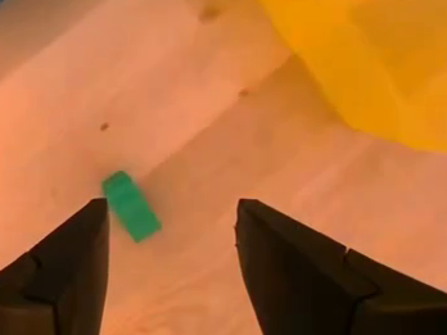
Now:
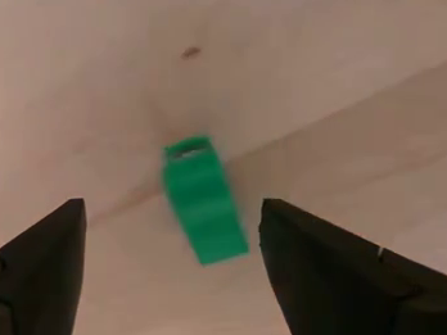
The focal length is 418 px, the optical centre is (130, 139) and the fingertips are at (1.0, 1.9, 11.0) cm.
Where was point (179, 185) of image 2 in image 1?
[112, 195]
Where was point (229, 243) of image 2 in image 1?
[149, 225]
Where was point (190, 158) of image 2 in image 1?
[115, 182]
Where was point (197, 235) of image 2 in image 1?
[129, 224]
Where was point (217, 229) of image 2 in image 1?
[140, 218]
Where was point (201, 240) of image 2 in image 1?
[132, 227]
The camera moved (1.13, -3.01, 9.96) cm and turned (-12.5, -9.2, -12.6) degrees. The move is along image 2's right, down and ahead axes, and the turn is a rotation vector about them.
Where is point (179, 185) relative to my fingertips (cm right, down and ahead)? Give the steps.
Same point in image 1: (112, 195)
Lens distortion: small
With the camera's turn undone = (112, 195) rotated by (12.5, 9.2, 12.6) degrees = (177, 106)
Shift in y = 106 - 185 = -79 px
Pixels from centre = 106 - 139 = -33 px
Depth = (focal length * move down - pixels from centre * move ahead) / shift = (418 * (-3.01) - (-33) * 9.96) / (-79) = (-1258.18 - (-328.68)) / (-79) = -929.5 / (-79) = 11.8 cm
Right of the camera = (x - centre x) * depth / focal length = (179 - 130) * 11.8 / 418 = 1.4 cm
Down from the camera = (y - centre y) * depth / focal length = (185 - 139) * 11.8 / 418 = 1.3 cm
Offset = (right, down, depth) - fingertips = (1.4, 1.3, 11.8) - (1.0, 1.9, 11.0) = (0.4, -0.6, 0.8) cm
Between the fingers? maybe
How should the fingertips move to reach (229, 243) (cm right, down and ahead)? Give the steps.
Same point in image 1: (149, 225)
Lens distortion: small
With the camera's turn undone = (149, 225) rotated by (12.5, 9.2, 12.6) degrees = (207, 143)
Shift in y = 143 - 243 = -100 px
Pixels from centre = 143 - 139 = 4 px
Depth = (focal length * move down - pixels from centre * move ahead) / shift = (418 * (-3.01) - 4 * 9.96) / (-100) = (-1258.18 - 39.84) / (-100) = -1298.02 / (-100) = 13.0 cm
Right of the camera = (x - centre x) * depth / focal length = (229 - 130) * 13.0 / 418 = 3.1 cm
Down from the camera = (y - centre y) * depth / focal length = (243 - 139) * 13.0 / 418 = 3.2 cm
Offset = (right, down, depth) - fingertips = (3.1, 3.2, 13.0) - (1.0, 1.9, 11.0) = (2.1, 1.3, 2.0) cm
Between the fingers? no
